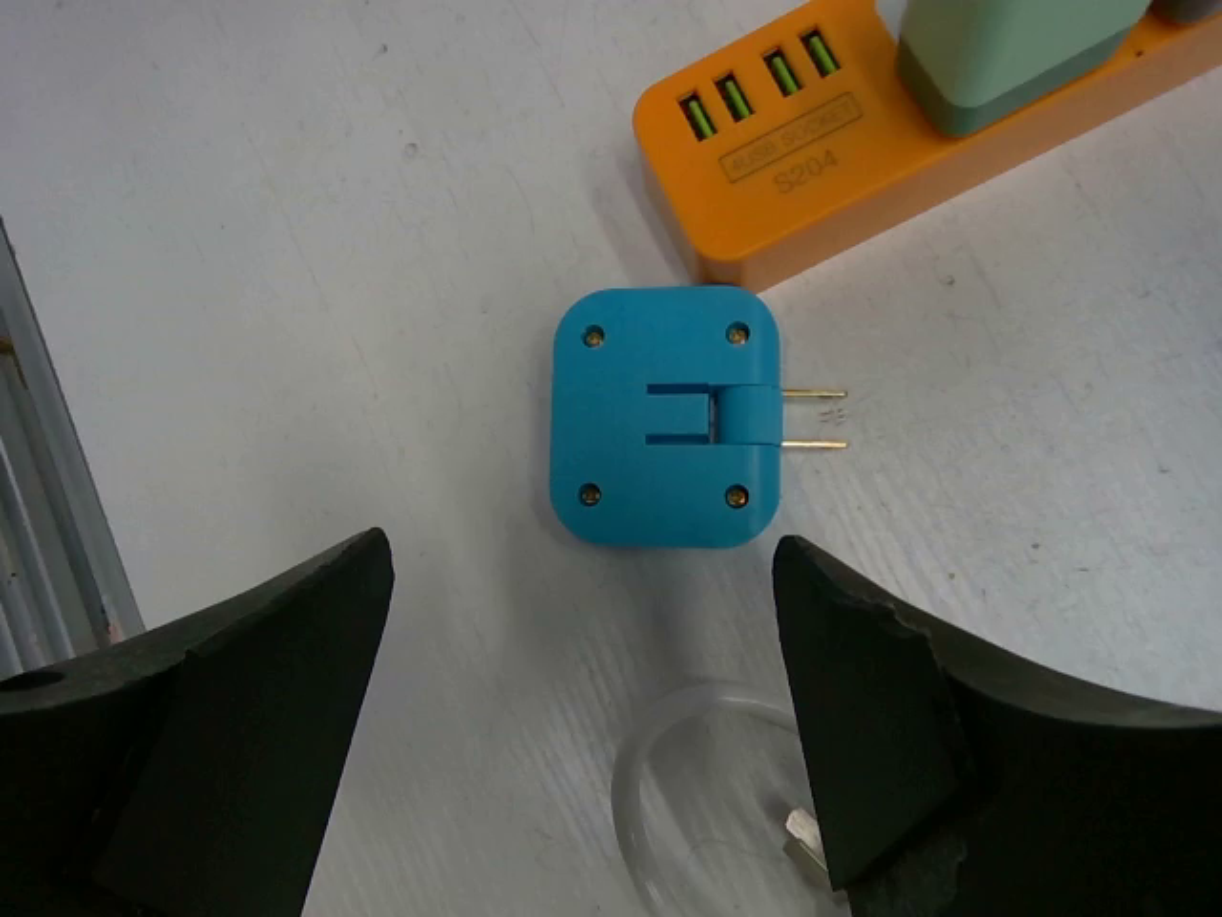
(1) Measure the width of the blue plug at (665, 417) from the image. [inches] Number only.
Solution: 2.2
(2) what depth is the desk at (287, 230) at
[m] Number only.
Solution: 0.224
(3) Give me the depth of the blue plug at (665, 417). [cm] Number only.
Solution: 18.3
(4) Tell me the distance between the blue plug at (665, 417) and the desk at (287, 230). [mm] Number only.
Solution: 133
